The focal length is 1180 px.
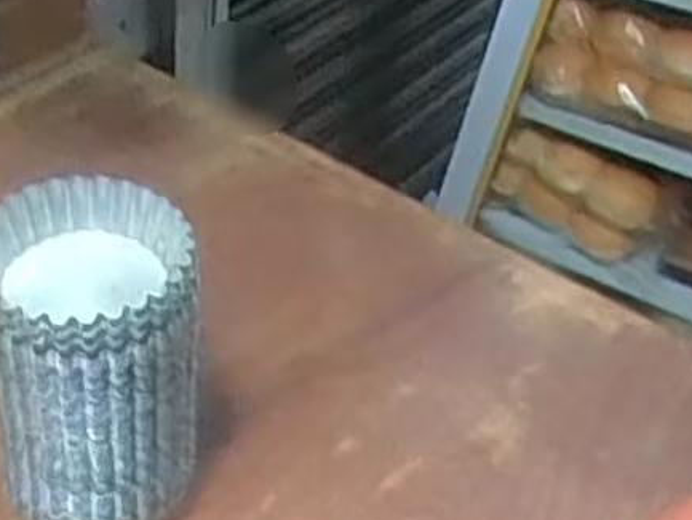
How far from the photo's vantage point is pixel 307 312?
0.782 meters

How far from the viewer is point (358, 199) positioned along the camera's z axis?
88.3 centimetres

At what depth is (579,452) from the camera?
71.6 centimetres

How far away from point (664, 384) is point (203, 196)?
34.6cm

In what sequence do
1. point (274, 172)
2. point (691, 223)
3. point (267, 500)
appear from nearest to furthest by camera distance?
point (267, 500) → point (274, 172) → point (691, 223)

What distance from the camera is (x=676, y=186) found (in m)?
1.343

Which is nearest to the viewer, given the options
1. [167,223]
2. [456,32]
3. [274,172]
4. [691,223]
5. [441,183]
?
[167,223]

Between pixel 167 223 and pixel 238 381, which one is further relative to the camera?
pixel 238 381

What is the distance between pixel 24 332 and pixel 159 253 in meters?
0.084

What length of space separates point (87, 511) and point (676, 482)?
0.356m

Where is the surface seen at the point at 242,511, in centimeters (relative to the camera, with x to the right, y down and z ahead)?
(-5.8, 14.0, 65.3)

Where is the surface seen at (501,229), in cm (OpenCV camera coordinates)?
(19.4, -3.8, 148.8)

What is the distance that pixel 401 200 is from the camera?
2.857 ft

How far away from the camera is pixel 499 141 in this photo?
1445mm

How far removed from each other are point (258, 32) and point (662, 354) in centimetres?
78.4

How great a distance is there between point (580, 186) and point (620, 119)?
4.49 inches

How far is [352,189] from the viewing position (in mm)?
889

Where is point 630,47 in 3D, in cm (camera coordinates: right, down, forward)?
(30.3, -22.6, 128.1)

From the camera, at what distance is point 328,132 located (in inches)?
70.54

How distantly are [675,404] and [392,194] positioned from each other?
253 millimetres

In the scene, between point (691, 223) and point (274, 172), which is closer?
point (274, 172)

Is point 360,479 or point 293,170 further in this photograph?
point 293,170

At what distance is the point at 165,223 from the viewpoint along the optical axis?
22.31 inches
